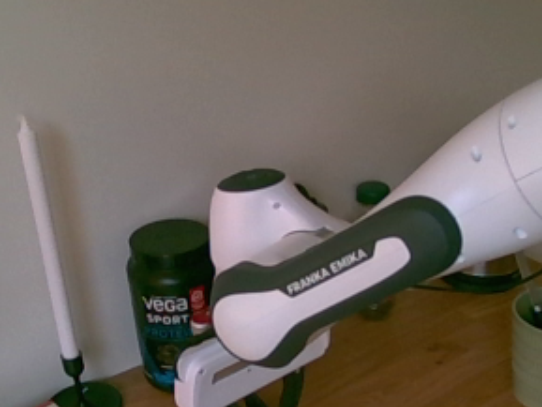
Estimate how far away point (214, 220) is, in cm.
74.1
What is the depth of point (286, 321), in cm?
62.4
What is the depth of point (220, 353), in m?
0.793
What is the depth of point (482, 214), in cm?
53.1
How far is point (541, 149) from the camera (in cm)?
49.2
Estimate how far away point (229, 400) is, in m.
0.832
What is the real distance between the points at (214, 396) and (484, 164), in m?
0.418
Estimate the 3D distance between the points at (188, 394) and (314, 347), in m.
0.171
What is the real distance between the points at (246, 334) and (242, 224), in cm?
13.0
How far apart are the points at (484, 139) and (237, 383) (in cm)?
41.8
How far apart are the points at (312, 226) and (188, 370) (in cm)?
20.8
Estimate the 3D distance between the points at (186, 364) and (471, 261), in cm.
35.1
